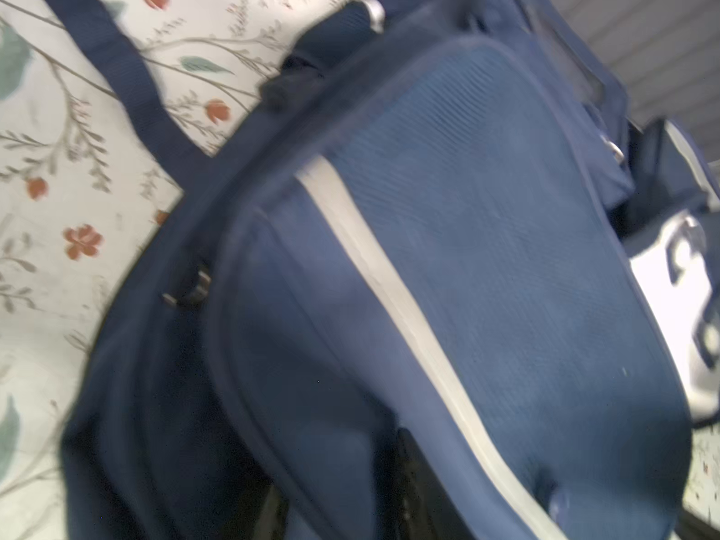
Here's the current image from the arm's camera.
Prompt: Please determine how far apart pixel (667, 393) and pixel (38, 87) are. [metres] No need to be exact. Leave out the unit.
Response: 0.35

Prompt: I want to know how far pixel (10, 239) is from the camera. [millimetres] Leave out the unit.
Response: 134

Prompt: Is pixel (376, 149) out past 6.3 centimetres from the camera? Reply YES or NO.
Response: YES

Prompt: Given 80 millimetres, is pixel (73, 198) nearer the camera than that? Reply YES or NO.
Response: NO

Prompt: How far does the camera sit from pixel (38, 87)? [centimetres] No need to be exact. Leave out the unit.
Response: 15

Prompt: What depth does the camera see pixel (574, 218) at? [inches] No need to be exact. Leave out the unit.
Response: 5

